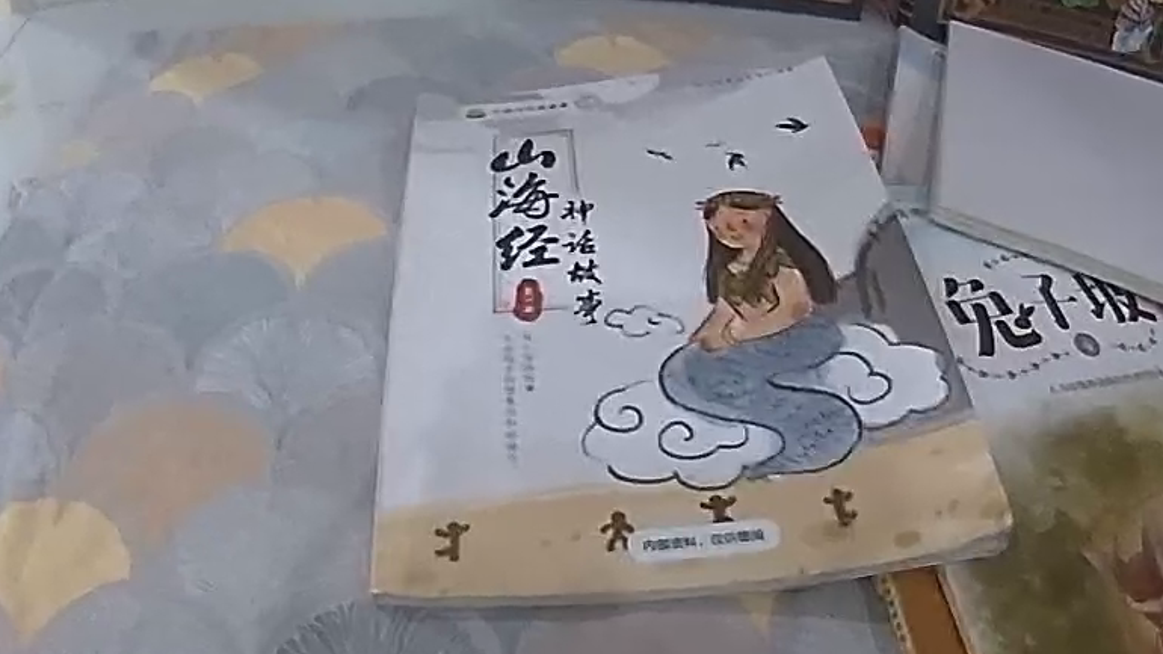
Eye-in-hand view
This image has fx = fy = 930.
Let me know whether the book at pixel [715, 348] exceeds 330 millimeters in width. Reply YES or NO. NO
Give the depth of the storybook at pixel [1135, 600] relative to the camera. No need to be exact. 228 millimeters
